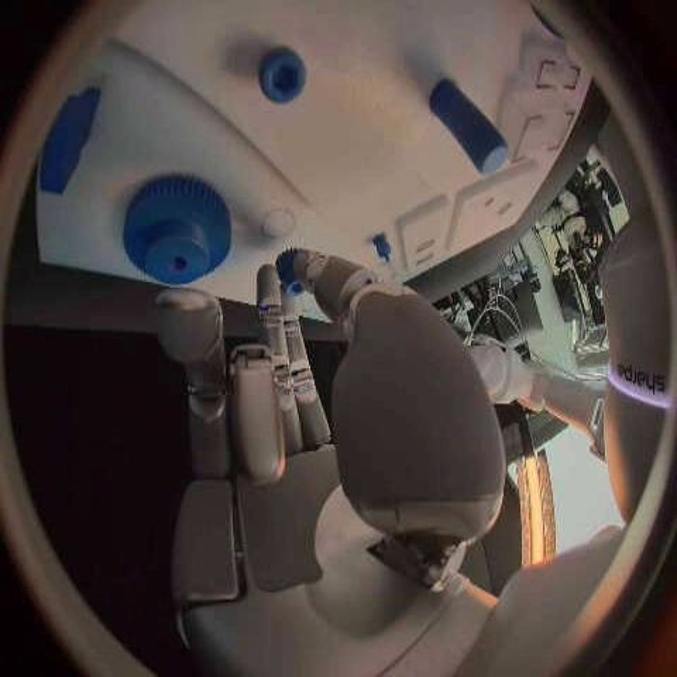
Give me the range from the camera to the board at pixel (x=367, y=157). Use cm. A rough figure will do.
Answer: 8
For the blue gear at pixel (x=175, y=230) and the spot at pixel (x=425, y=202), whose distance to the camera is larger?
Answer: spot at pixel (x=425, y=202)
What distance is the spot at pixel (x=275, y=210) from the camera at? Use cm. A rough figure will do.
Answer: 10
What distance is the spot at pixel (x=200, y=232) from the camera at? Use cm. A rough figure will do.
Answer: 7
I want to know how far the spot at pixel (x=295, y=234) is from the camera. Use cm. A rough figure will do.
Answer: 13
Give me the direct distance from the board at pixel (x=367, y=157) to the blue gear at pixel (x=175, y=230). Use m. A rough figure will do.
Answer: 0.10
